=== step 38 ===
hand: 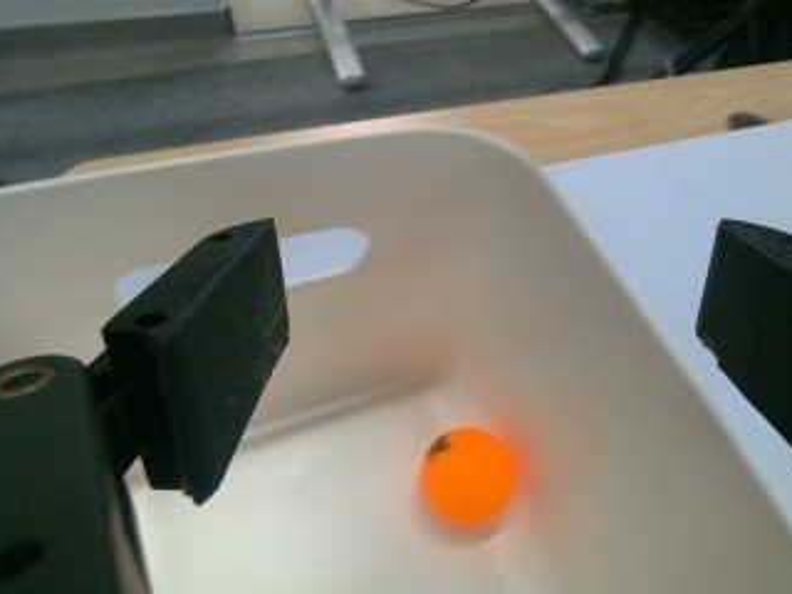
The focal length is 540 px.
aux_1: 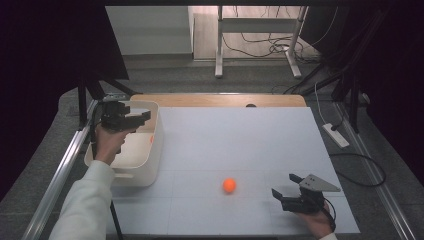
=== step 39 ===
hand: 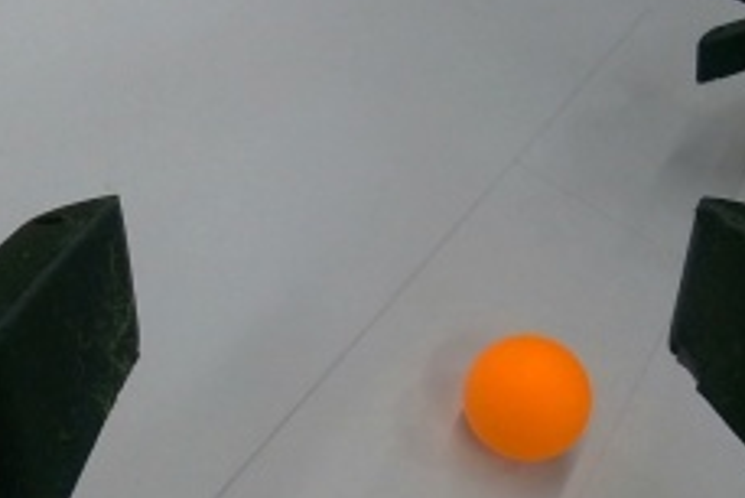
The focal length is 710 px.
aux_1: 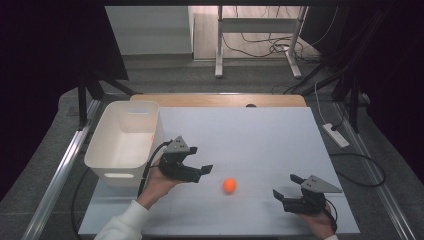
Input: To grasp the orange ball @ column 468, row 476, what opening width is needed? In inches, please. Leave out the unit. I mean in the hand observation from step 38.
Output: 1.6
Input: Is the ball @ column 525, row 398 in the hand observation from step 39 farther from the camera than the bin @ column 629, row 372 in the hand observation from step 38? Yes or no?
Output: yes
